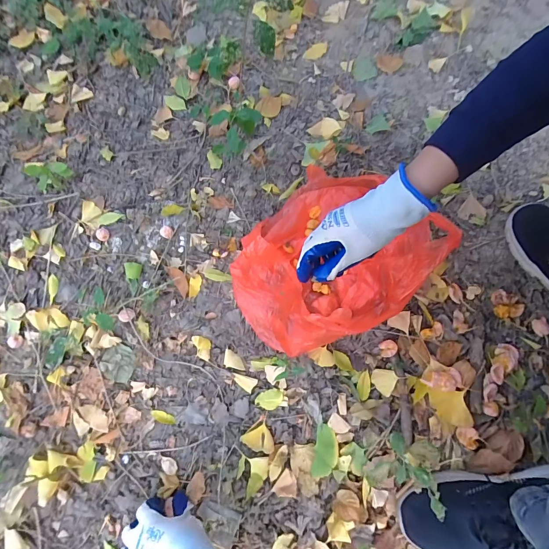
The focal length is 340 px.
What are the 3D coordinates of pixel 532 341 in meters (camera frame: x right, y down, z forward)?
(0.402, 0.104, 0.524)

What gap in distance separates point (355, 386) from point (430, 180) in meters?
0.321

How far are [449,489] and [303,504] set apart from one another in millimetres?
200

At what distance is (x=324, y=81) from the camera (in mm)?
671

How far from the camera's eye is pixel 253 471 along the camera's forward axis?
1.596 feet

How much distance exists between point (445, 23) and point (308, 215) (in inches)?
19.26

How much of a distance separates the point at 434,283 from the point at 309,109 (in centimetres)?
39.7

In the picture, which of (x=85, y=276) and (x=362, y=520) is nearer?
(x=362, y=520)

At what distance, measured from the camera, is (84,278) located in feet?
1.894

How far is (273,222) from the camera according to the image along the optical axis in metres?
0.568

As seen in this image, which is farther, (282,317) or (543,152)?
(543,152)

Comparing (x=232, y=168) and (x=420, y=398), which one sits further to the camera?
(x=232, y=168)

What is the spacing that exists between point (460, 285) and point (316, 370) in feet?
0.901

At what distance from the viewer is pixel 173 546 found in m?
0.379

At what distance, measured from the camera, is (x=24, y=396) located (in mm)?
531

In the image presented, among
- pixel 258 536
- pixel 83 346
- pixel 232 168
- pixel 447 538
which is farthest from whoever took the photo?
pixel 232 168

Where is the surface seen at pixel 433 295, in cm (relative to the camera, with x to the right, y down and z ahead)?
(26.2, 3.4, 55.5)

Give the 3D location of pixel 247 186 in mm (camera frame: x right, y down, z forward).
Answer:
(-48, -158, 604)

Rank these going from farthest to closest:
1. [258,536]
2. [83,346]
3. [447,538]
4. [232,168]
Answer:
[232,168] > [83,346] > [258,536] > [447,538]

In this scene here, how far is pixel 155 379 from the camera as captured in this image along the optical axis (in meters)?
0.537

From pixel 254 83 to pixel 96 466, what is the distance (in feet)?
2.373

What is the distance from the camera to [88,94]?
0.702 meters

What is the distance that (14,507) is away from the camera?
0.490 m
